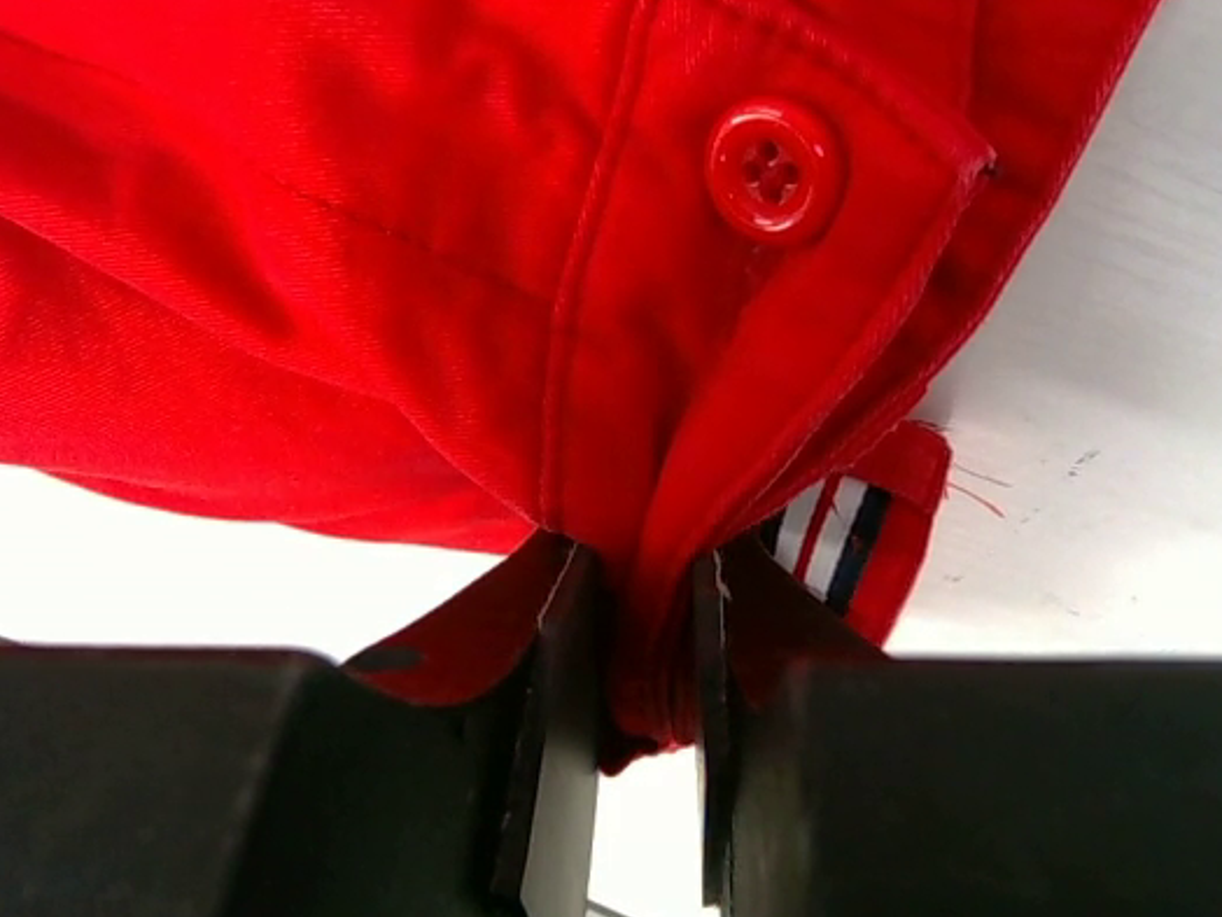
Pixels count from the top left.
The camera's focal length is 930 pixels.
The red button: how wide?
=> 17mm.
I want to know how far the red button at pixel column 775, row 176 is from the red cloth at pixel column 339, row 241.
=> 66mm.
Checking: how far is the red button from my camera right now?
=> 114mm.
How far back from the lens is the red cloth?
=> 137mm.
